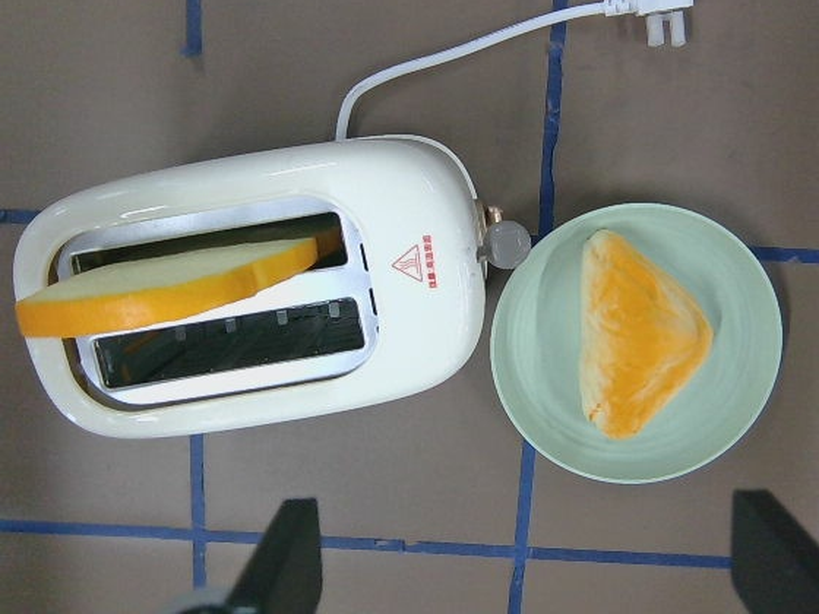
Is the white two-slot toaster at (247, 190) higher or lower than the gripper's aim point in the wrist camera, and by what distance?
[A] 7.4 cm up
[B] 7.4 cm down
[A] 7.4 cm up
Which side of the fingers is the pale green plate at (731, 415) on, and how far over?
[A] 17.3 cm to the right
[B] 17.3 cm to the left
[A] 17.3 cm to the right
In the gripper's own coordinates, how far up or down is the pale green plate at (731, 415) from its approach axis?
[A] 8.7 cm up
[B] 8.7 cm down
[B] 8.7 cm down
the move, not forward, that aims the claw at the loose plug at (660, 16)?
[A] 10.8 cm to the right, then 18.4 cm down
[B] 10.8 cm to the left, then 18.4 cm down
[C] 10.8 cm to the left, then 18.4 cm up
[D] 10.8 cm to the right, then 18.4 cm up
[D] 10.8 cm to the right, then 18.4 cm up
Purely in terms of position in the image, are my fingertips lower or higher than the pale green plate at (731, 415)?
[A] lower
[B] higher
[A] lower
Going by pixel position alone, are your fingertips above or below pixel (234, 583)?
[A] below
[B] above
[B] above
